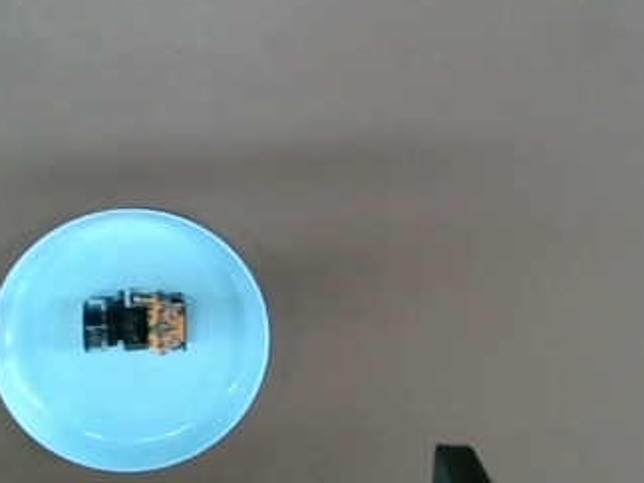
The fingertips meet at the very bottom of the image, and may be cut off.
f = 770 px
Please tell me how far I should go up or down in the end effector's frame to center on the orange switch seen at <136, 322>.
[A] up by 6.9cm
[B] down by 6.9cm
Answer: [B]
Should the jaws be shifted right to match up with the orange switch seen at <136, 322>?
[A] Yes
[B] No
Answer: [B]
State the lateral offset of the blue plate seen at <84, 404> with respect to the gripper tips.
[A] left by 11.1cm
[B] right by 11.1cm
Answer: [A]
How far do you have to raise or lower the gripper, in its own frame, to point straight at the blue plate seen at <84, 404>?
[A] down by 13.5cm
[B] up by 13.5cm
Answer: [A]
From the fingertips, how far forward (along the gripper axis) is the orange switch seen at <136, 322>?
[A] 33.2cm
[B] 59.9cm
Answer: [A]
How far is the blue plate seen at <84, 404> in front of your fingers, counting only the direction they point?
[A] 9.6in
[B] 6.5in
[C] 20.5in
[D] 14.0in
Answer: [D]
